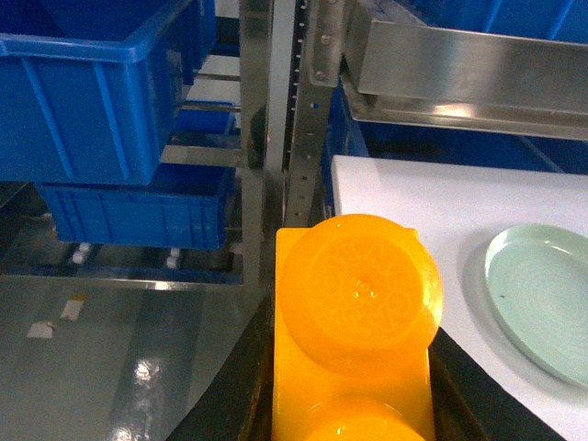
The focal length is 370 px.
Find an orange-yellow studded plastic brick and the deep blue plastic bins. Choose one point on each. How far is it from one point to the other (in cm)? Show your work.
Orange-yellow studded plastic brick: pixel (354, 322), depth ~ 6.4 cm
Deep blue plastic bins: pixel (86, 100), depth ~ 38.9 cm
Offset across the image ~ 28.0 cm
Depth offset = 38.9 - 6.4 = 32.5 cm
Total distance = sqrt(offset across the image**2 + depth offset**2) = sqrt(28.0**2 + 32.5**2) = 42.9 cm
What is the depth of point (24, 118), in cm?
39.7
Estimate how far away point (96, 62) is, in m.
0.363
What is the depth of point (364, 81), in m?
0.379
